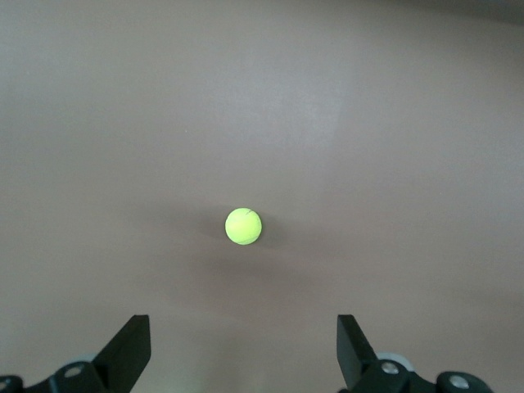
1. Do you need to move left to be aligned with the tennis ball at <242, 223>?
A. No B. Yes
B
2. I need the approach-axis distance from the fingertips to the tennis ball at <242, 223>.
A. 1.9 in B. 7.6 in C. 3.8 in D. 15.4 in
D
